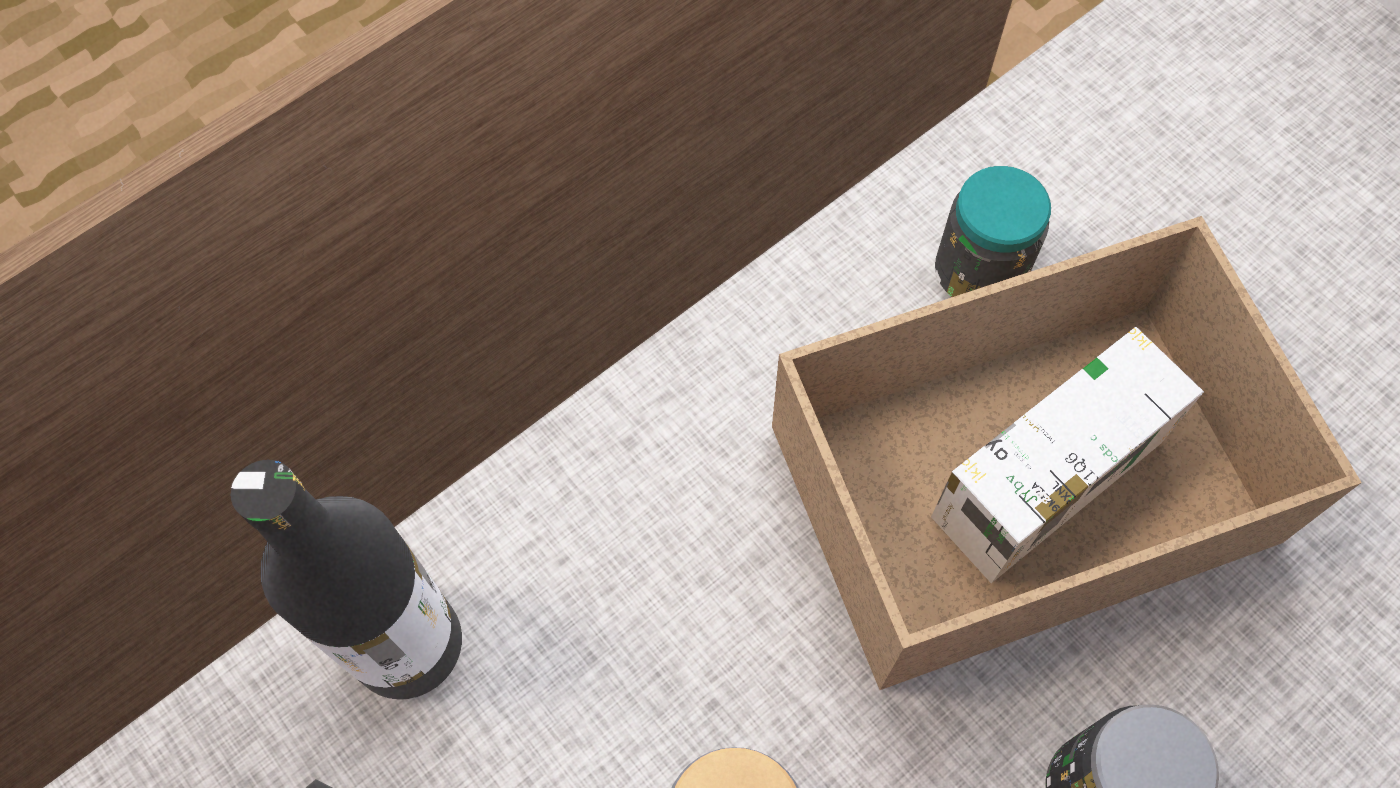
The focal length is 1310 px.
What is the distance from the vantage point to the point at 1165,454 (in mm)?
922

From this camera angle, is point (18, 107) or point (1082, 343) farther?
point (18, 107)

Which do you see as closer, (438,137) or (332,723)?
(332,723)

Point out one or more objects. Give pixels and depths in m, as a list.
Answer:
- box (1063,453): 0.826 m

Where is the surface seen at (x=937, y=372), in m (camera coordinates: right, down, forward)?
(0.171, -0.015, 0.937)

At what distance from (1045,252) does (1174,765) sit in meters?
0.414

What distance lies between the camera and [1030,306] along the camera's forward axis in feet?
2.908

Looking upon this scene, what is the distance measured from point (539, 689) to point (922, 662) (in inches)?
9.89

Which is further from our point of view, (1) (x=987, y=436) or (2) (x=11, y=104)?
(2) (x=11, y=104)

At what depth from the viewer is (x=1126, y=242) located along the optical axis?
0.858 m

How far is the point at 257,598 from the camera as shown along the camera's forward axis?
52.14 inches

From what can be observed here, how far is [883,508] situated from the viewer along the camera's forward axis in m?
0.908

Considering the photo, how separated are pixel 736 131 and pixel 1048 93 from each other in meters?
0.334

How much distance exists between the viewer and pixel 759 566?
2.938ft

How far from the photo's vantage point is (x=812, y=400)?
0.901 m

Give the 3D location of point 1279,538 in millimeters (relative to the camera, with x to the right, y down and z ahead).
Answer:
(388, 97, 874)

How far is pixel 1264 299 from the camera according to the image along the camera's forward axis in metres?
0.975

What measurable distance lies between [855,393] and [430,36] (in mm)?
380
